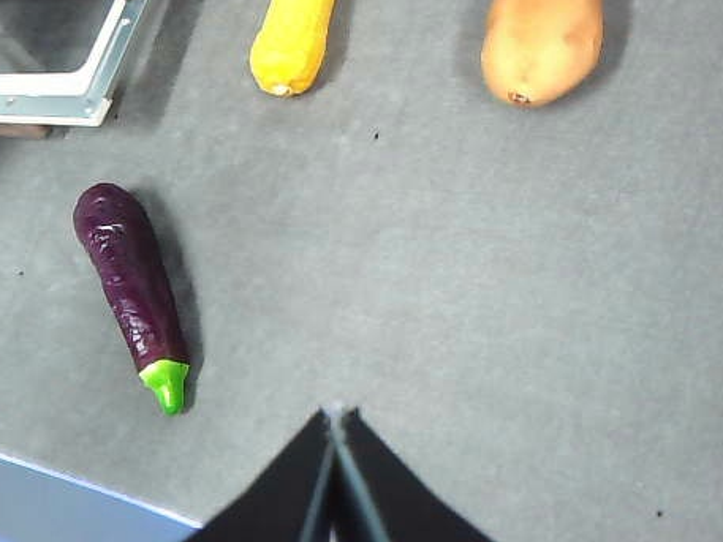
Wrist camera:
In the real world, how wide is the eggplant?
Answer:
roughly 3.7 cm
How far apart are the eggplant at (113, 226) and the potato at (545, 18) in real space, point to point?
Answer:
roughly 28.5 cm
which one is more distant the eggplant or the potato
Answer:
the eggplant
